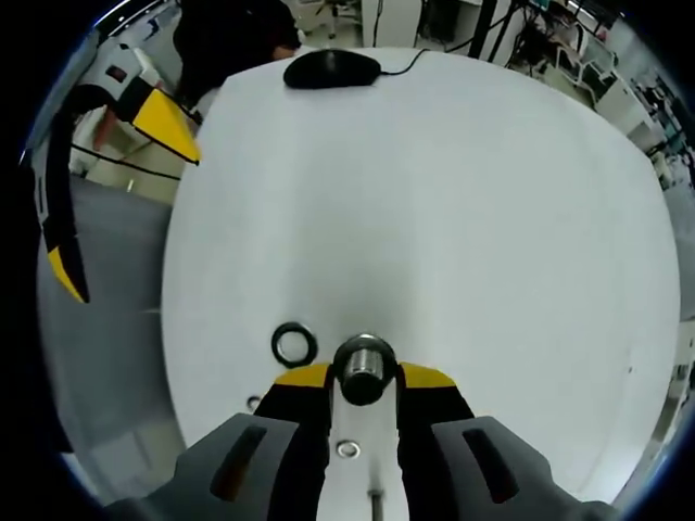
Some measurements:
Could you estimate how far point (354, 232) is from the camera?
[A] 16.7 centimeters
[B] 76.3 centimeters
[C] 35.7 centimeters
[A] 16.7 centimeters
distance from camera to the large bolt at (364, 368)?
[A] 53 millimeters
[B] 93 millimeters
[B] 93 millimeters
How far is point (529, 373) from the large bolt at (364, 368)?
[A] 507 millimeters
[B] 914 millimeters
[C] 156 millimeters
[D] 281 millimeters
[C] 156 millimeters
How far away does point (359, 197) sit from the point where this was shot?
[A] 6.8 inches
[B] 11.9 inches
[A] 6.8 inches
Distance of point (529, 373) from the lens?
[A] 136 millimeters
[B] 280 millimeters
[A] 136 millimeters
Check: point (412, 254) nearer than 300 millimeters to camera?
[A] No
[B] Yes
[B] Yes
